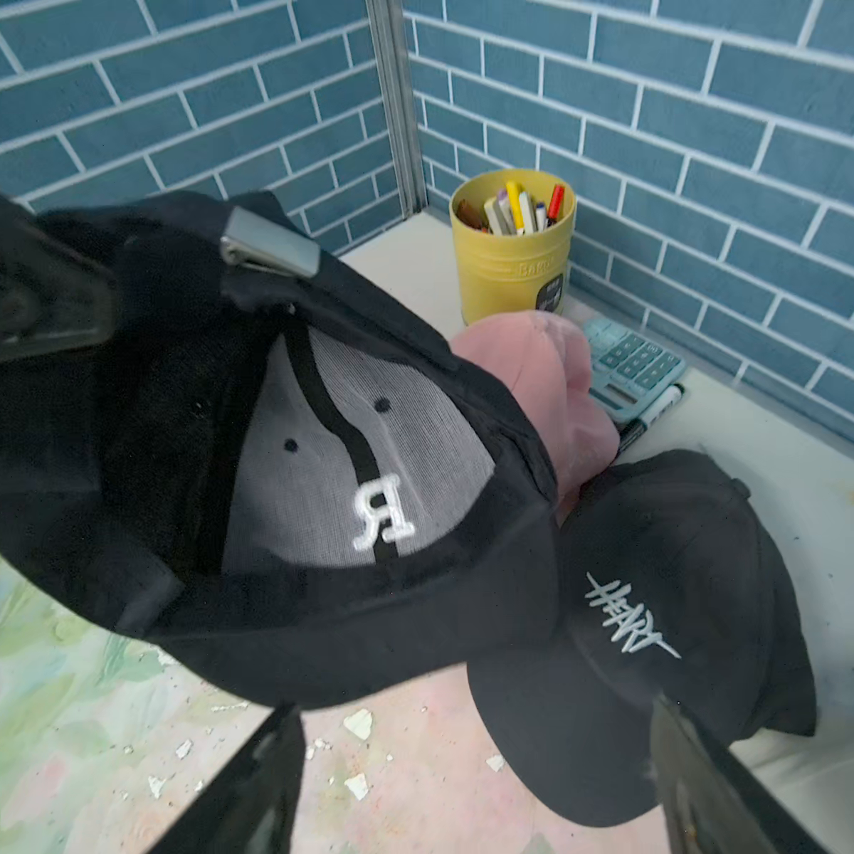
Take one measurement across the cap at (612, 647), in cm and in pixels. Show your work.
Actual size ≈ 22.6 cm
Endpoints: (479, 711), (784, 566)
Size in the image = √((784 - 479)² + (711 - 566)²) = 338 px
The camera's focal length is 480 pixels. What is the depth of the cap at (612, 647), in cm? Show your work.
Distance = focal length · actual size / size in the image = 480 · 22.6 / 338 = 32.1 cm
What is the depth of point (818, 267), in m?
0.419
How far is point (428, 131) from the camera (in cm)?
70.2
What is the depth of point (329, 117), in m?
0.651
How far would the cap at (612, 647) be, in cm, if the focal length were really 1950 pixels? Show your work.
Distance = focal length · actual size / size in the image = 1950 · 22.6 / 338 = 130.4 cm
